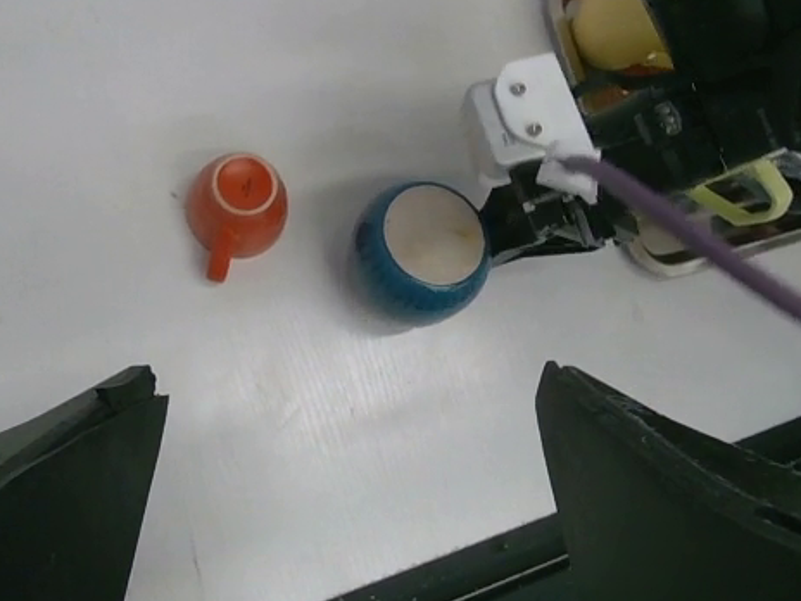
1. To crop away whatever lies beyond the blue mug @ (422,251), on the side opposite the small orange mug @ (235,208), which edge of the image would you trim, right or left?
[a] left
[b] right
[b] right
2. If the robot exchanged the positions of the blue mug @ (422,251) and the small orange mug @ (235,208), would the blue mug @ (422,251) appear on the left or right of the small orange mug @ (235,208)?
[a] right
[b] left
[b] left
